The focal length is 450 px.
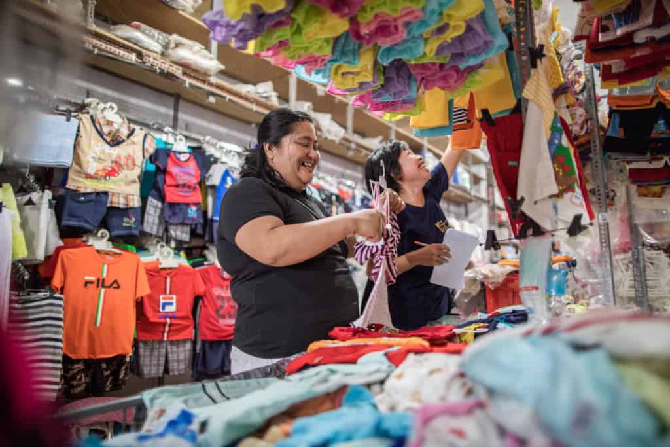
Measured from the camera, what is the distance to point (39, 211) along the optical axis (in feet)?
8.15

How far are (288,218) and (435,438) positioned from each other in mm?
929

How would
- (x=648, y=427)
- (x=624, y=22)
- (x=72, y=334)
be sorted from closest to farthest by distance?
(x=648, y=427), (x=624, y=22), (x=72, y=334)

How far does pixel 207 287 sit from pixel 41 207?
1184 mm

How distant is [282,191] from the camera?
150cm

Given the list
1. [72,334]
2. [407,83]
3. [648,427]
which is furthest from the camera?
[72,334]

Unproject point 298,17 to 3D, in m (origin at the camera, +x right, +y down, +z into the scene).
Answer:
(-0.08, -0.47, 1.01)

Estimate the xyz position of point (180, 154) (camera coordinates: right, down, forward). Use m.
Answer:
(-1.11, -0.49, 3.21)

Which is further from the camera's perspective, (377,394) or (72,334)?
(72,334)

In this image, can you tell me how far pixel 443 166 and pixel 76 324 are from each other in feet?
7.42

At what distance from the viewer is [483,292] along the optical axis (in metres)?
2.74

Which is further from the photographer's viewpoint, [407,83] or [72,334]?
[72,334]

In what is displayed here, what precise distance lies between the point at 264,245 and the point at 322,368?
0.43 meters

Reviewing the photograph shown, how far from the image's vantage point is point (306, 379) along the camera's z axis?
81 centimetres

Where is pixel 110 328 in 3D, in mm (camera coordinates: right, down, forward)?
(-1356, 632, 2689)

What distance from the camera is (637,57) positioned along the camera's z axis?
1.76 metres

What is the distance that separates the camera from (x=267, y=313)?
1311 mm

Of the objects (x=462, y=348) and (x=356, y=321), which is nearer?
(x=462, y=348)

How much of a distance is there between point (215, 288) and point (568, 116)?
252 cm

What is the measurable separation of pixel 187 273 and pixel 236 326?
1908 mm

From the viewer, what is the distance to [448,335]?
3.79ft

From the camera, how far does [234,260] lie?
1.38 meters

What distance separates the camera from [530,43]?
131cm
